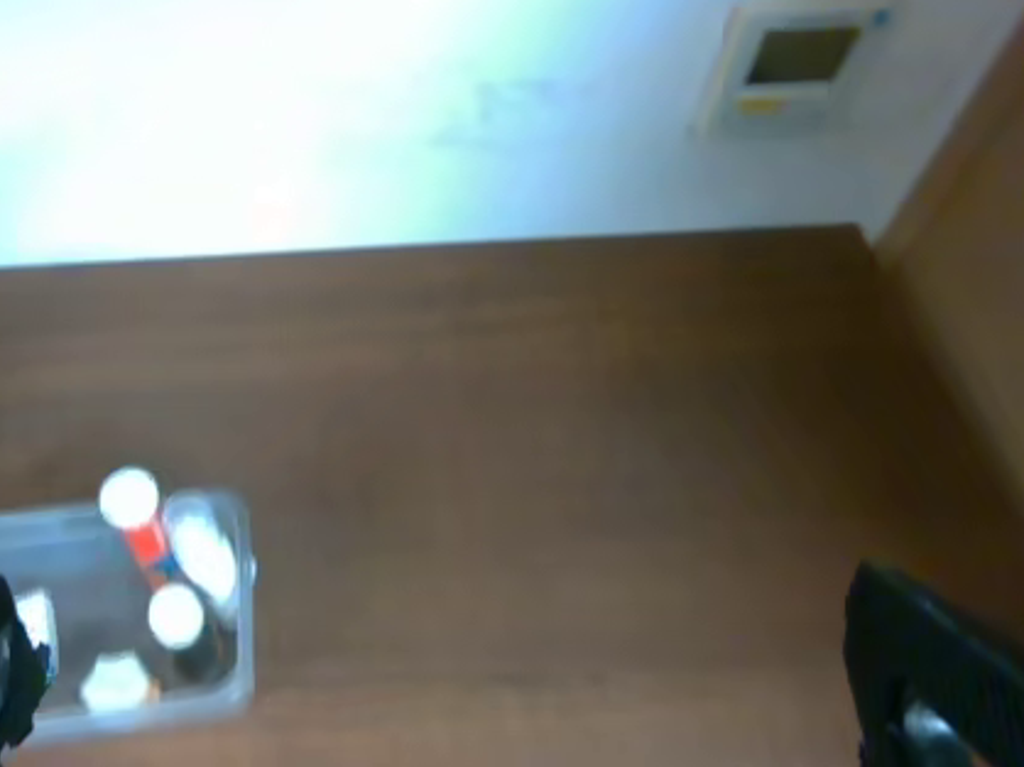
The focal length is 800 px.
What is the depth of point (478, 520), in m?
0.633
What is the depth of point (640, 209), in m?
0.787
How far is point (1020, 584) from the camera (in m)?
0.609
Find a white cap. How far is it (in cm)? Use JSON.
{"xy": [128, 493], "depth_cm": 48.9}
